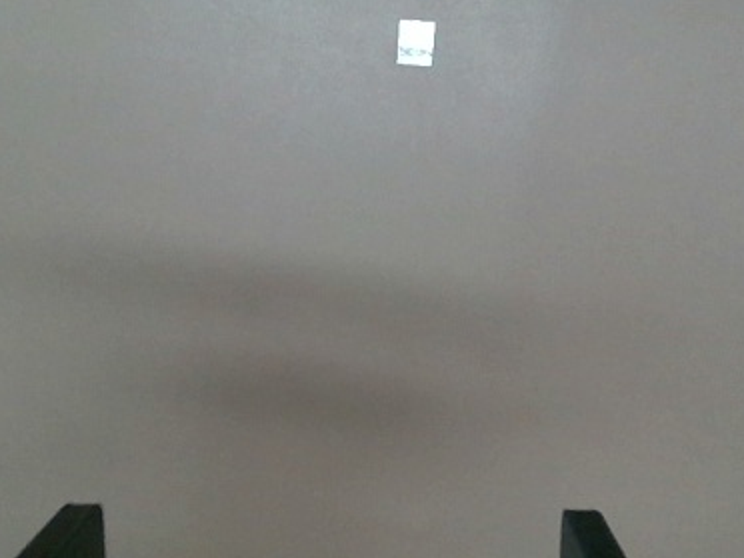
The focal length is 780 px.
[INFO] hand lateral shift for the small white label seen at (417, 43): right by 0.032 meters
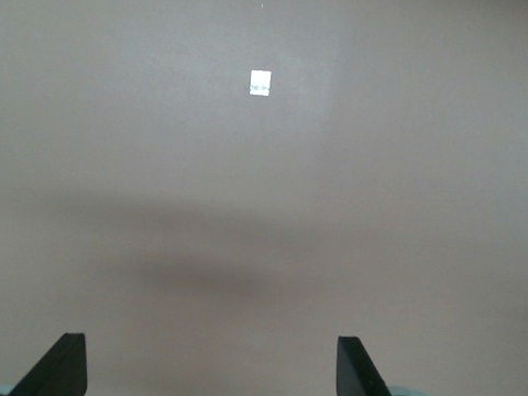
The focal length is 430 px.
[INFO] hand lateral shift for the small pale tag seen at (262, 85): right by 0.038 meters
